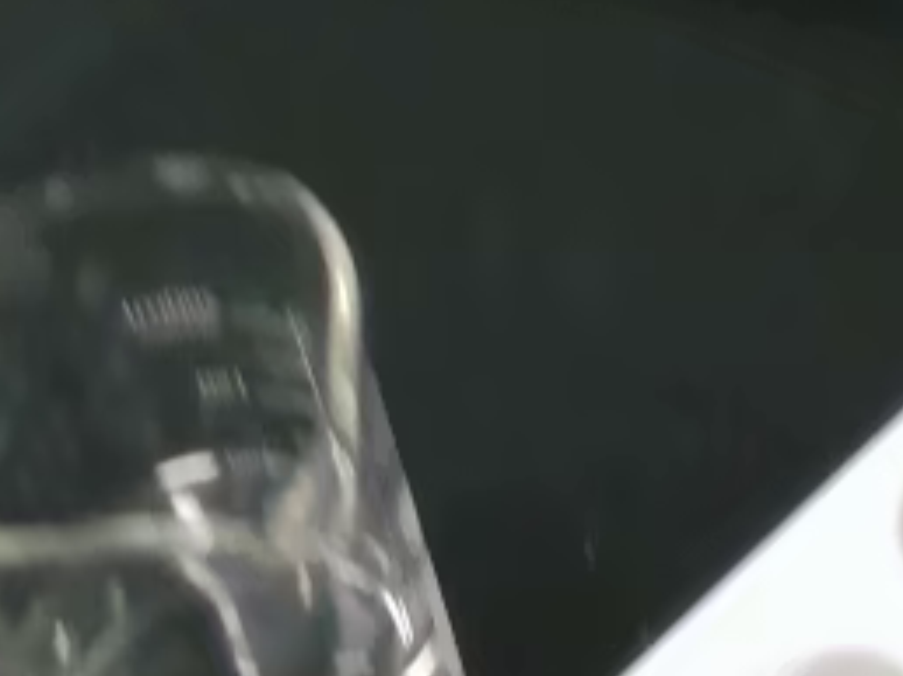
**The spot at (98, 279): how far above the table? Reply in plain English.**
It's 8 cm up.

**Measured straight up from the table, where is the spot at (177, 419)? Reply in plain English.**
It's 5 cm up.

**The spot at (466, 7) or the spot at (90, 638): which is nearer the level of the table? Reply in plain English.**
It's the spot at (466, 7).

